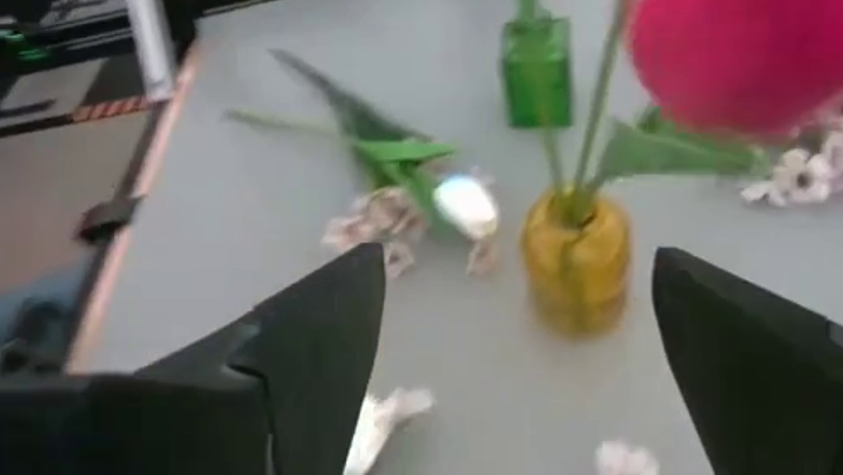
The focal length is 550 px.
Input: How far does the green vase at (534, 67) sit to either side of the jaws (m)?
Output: 0.03 m right
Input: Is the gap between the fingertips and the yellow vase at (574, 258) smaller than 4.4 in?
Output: Nope
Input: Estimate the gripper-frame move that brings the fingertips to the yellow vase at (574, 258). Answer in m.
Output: 0.04 m right, then 0.08 m down, then 0.14 m forward
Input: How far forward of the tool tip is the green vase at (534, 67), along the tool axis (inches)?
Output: 12 in
